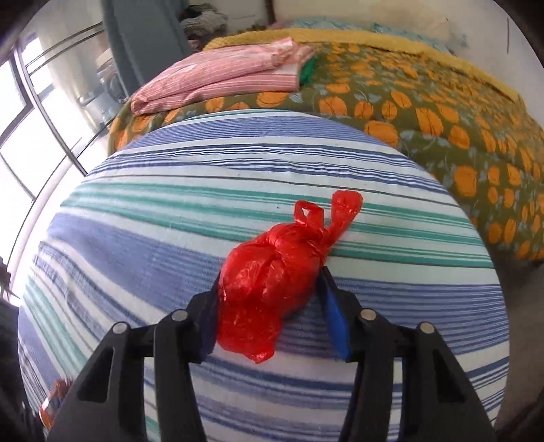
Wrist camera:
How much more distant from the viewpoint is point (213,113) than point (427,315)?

19.5 cm.

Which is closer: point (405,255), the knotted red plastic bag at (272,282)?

The knotted red plastic bag at (272,282).

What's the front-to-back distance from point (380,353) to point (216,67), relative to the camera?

21.2 cm.

